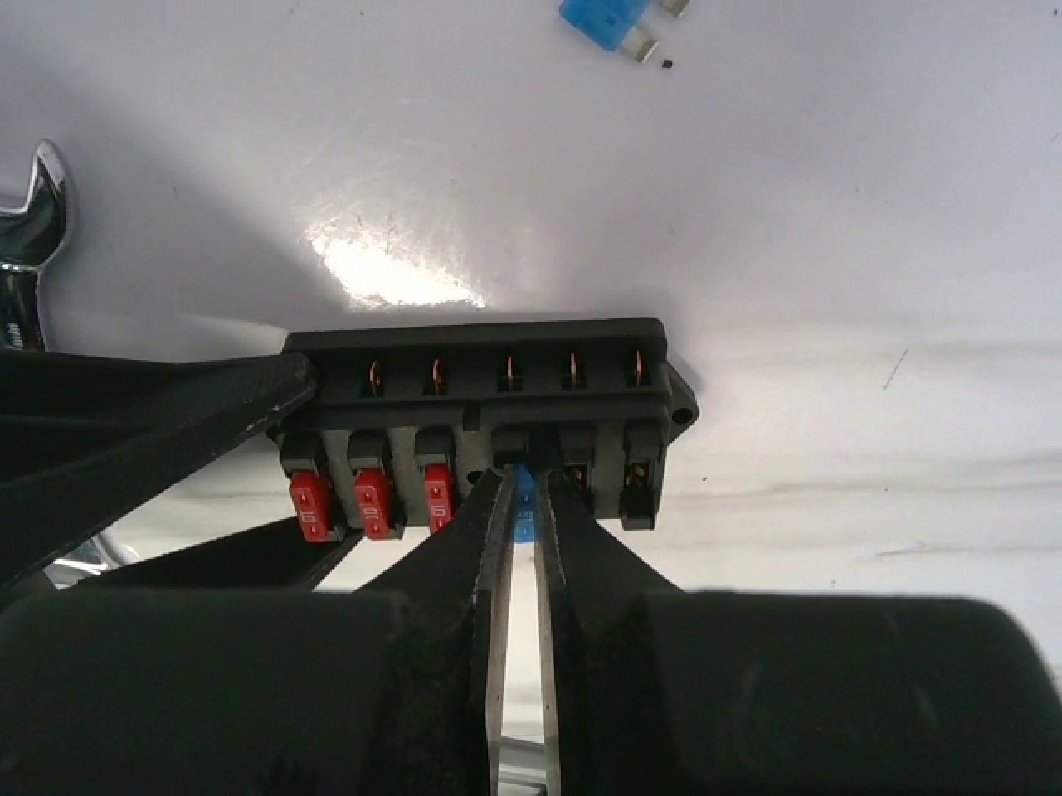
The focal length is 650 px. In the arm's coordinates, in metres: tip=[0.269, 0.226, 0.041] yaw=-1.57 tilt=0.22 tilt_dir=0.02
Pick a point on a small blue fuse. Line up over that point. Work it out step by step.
Small blue fuse: pixel (609, 25)
Spot straight below the gripper: (511, 471)
Error right in the picture ≈ 0.019 m
Error up in the picture ≈ 0.088 m
Picture right, in the arm's axes = (cos(yaw), sin(yaw)) = (cos(-1.57), sin(-1.57)) = (0.001, -1.000)
Picture up, in the arm's axes = (-sin(yaw), cos(yaw)) = (1.000, 0.001)
Move = error right * picture right + error up * picture up = 0.019 * (0.001, -1.000) + 0.088 * (1.000, 0.001) = (0.088, -0.019) m
New position = tip + move = (0.269, 0.226) + (0.088, -0.019) = (0.357, 0.207) m
Distance to move = sqrt(0.088^2 + (-0.019)^2) = 0.090 m
Lined up already (within 0.02 m)? 0.090 >= 0.02, so no
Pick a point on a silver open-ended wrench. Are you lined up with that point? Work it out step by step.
Silver open-ended wrench: pixel (35, 228)
Spot straight below the gripper: (511, 471)
Error right in the picture ≈ -0.101 m
Error up in the picture ≈ 0.051 m
Picture right, in the arm's axes = (cos(yaw), sin(yaw)) = (cos(-1.57), sin(-1.57)) = (0.001, -1.000)
Picture up, in the arm's axes = (-sin(yaw), cos(yaw)) = (1.000, 0.001)
Move = error right * picture right + error up * picture up = -0.101 * (0.001, -1.000) + 0.051 * (1.000, 0.001) = (0.051, 0.101) m
New position = tip + move = (0.269, 0.226) + (0.051, 0.101) = (0.320, 0.327) m
Distance to move = sqrt(0.051^2 + 0.101^2) = 0.113 m
Lined up (within 0.02 m)? 0.113 >= 0.02, so no
